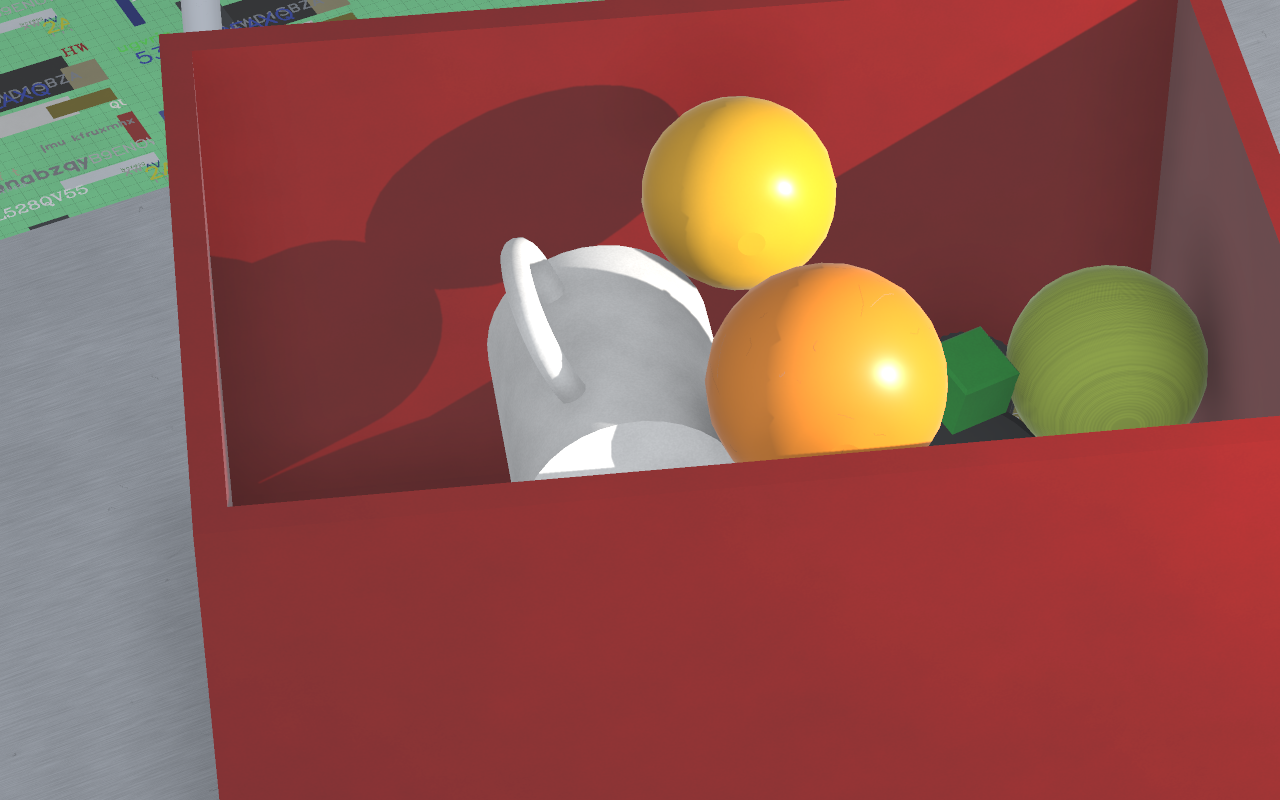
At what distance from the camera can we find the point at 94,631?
5.294 ft

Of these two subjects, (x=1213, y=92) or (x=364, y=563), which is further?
(x=1213, y=92)

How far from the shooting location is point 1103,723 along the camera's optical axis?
1444 millimetres

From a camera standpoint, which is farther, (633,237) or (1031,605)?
(633,237)

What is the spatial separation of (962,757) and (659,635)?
0.125m

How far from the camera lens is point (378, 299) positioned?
63.25 inches

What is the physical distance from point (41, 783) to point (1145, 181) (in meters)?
0.468

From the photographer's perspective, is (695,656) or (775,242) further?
(775,242)

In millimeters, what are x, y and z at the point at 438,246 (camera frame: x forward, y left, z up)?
(1593, 75, 57)

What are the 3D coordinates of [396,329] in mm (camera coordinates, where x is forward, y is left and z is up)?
(1618, 92, 27)

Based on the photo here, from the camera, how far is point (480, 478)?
5.485 ft

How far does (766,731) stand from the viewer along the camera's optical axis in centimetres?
142.6

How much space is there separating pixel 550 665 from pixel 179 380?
0.374 metres

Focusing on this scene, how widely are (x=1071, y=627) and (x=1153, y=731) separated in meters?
0.062

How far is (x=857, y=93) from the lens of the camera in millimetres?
1570

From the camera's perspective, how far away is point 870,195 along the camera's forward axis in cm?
160.3

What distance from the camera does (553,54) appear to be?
1.540 meters
